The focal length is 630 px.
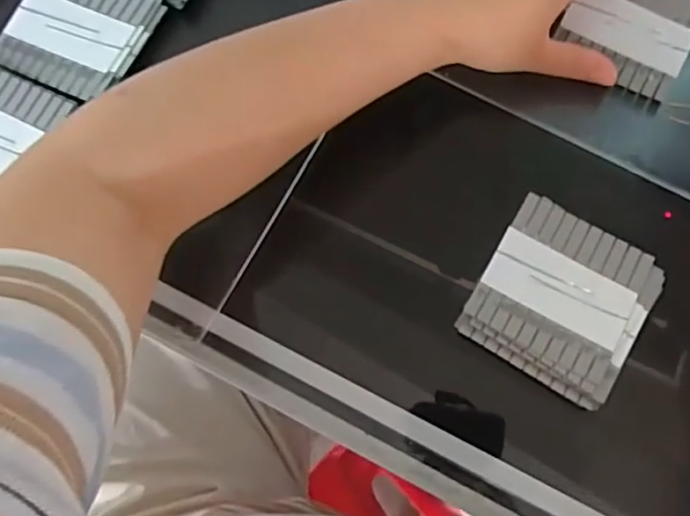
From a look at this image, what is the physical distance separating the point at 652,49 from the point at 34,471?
0.362m

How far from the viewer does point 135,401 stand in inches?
20.39

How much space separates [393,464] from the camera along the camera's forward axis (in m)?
0.329

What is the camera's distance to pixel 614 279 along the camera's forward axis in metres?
0.325

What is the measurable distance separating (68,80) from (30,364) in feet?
0.762

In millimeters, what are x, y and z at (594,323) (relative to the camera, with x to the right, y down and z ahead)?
(131, 34, 320)

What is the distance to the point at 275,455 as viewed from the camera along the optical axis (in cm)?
55.5

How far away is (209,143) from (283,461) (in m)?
0.345

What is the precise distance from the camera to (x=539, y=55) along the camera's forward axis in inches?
13.35

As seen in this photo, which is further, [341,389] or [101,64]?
[101,64]

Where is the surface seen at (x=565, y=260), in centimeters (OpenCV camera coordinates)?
(12.0, 0.1, 33.0)

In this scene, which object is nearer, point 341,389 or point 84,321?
point 84,321

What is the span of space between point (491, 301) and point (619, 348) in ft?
0.226

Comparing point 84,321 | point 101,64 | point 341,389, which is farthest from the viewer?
point 101,64

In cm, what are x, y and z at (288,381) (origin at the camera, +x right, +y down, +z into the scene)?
(-2.9, 6.6, 35.2)

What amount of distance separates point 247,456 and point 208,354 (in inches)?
8.60

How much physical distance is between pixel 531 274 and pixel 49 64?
0.306 metres

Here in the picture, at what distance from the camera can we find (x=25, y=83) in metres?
0.387

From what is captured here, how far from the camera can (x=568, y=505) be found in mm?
314

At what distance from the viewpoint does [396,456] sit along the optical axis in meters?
0.330

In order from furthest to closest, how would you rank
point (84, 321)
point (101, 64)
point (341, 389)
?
1. point (101, 64)
2. point (341, 389)
3. point (84, 321)

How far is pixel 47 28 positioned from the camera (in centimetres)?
39.5
